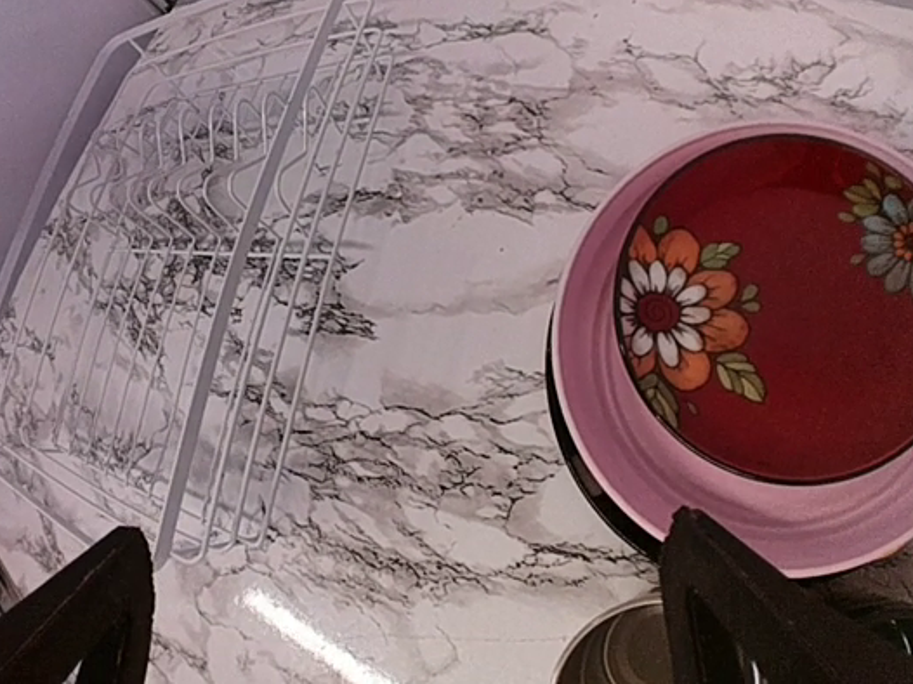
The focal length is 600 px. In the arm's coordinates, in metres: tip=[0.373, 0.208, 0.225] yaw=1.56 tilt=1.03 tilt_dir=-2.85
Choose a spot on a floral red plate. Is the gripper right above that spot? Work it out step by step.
Floral red plate: at (790, 292)
Spot straight below the gripper: (598, 546)
Error right in the picture ~ 0.107 m
Error up in the picture ~ 0.089 m
Picture right, in the arm's axes = (cos(yaw), sin(yaw)) = (cos(1.56), sin(1.56)) = (0.011, 1.000)
Picture up, in the arm's axes = (-sin(yaw), cos(yaw)) = (-1.000, 0.011)
Move = error right * picture right + error up * picture up = 0.107 * (0.011, 1.000) + 0.089 * (-1.000, 0.011) = (-0.088, 0.108) m
Target = tip + move = (0.373, 0.208) + (-0.088, 0.108) = (0.285, 0.316) m
Length of the move = sqrt((-0.088)**2 + 0.108**2) = 0.139 m
Lined up (within 0.02 m)? 0.139 >= 0.02, so no
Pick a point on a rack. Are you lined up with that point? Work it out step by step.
Rack: at (143, 367)
Spot straight below the gripper: (598, 546)
Error right in the picture ~ -0.356 m
Error up in the picture ~ 0.149 m
Picture right, in the arm's axes = (cos(yaw), sin(yaw)) = (cos(1.56), sin(1.56)) = (0.011, 1.000)
Picture up, in the arm's axes = (-sin(yaw), cos(yaw)) = (-1.000, 0.011)
Move = error right * picture right + error up * picture up = -0.356 * (0.011, 1.000) + 0.149 * (-1.000, 0.011) = (-0.153, -0.354) m
Target = tip + move = (0.373, 0.208) + (-0.153, -0.354) = (0.220, -0.146) m
Length of the move = sqrt((-0.153)**2 + (-0.354)**2) = 0.386 m
Lined up (within 0.02 m)? 0.386 >= 0.02, so no
